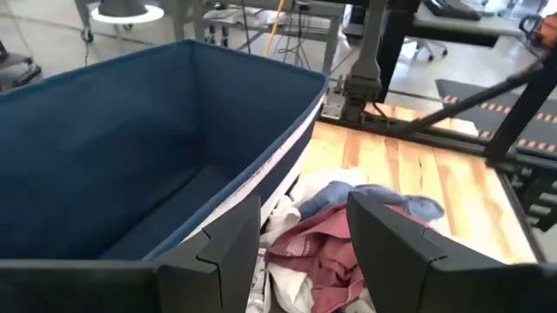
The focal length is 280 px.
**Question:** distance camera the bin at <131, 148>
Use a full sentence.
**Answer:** From where the picture was taken, the bin at <131, 148> is about 43 cm away.

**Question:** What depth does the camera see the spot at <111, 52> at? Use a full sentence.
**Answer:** The spot at <111, 52> lies at roughly 266 cm from the camera.

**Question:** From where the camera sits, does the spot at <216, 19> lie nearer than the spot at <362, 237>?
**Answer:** no

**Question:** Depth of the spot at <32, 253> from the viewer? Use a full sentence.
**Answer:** The estimated depth of the spot at <32, 253> from the camera is 33 cm.

